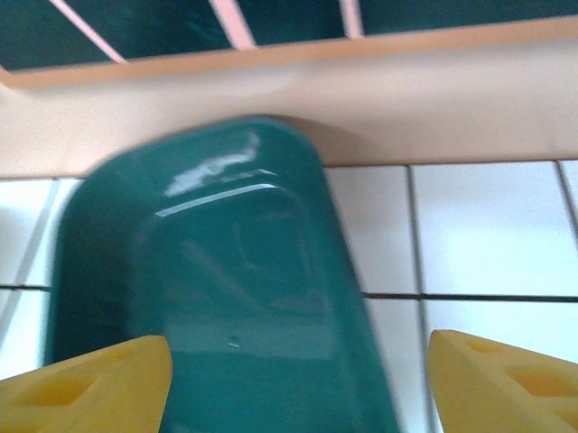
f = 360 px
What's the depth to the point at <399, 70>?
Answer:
Maybe 7.4 inches.
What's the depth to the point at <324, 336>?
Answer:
Maybe 8.7 inches.
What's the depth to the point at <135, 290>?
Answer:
Maybe 9.9 inches.
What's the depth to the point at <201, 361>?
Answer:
Maybe 8.9 inches.
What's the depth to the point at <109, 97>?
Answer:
Maybe 8.6 inches.
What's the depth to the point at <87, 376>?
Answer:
Maybe 2.7 inches.
